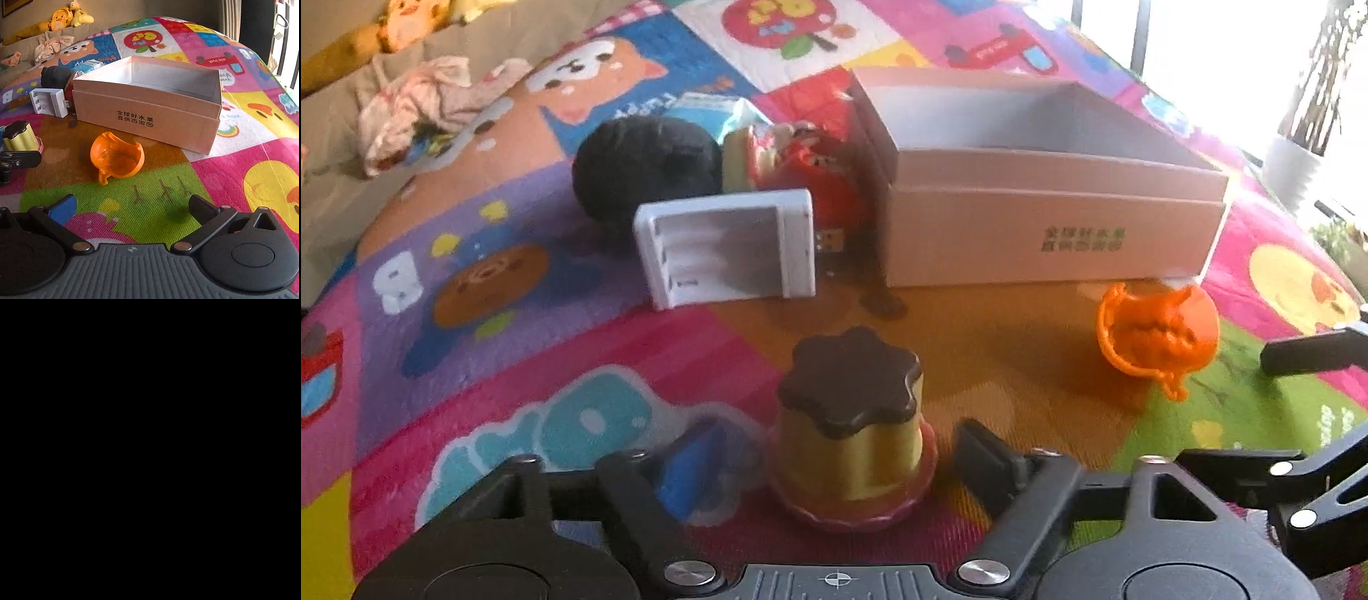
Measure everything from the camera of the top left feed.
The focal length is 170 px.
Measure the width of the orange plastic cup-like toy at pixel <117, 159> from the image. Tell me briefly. Probably around 52 millimeters.
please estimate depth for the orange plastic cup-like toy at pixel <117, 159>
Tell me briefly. Roughly 176 millimeters from the viewpoint.
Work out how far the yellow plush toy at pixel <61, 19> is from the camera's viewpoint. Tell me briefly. Looks like 1129 millimeters.
